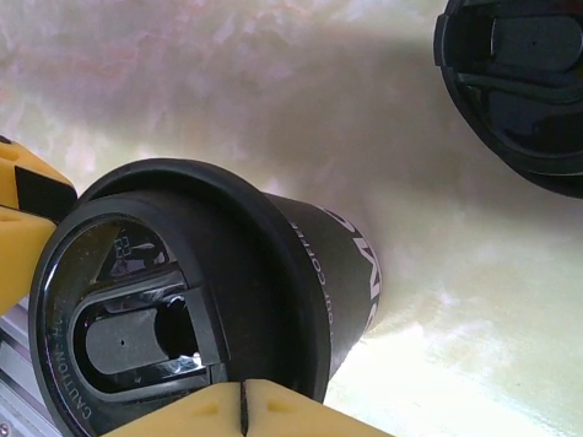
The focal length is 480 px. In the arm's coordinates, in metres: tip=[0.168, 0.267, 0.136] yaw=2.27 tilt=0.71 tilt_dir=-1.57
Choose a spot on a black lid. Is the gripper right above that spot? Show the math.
Black lid: at (529, 33)
Spot straight below the gripper: (292, 375)
Offset right in the image ≈ 0.047 m
Offset up in the image ≈ 0.083 m
Image right, in the arm's axes = (cos(yaw), sin(yaw)) = (cos(2.27), sin(2.27)) = (-0.644, 0.765)
Image up, in the arm's axes = (-sin(yaw), cos(yaw)) = (-0.765, -0.644)
Move = offset right × image right + offset up × image up = 0.047 × (-0.644, 0.765) + 0.083 × (-0.765, -0.644) = (-0.094, -0.017) m
New position = tip + move = (0.168, 0.267) + (-0.094, -0.017) = (0.074, 0.250) m
Length of the move = √((-0.094)² + (-0.017)²) = 0.096 m
Lined up (within 0.02 m)? 0.096 ≥ 0.02, so no
